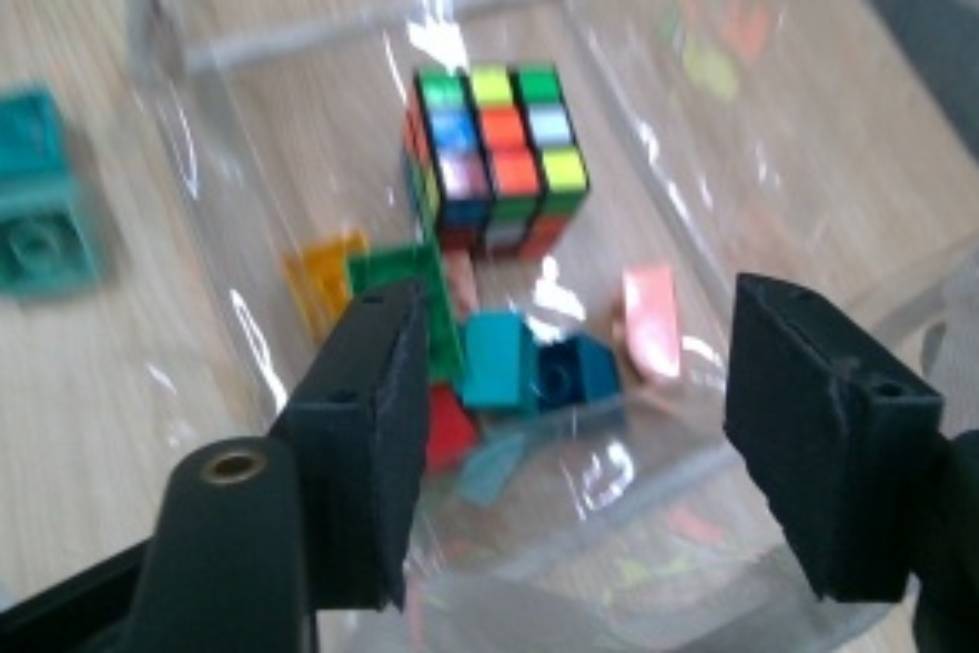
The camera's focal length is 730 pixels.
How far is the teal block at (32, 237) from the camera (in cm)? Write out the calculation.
True size: about 3.9 cm
Endpoints: (24, 182), (42, 294)
Apparent size = sqrt((42 - 24)^2 + (294 - 182)^2) = 113 px
Distance = focal length * true size / apparent size = 730 * 3.9 / 113 = 25.2 cm
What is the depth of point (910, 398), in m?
0.070
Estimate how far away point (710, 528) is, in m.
0.280
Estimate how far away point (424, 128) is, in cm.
25.3
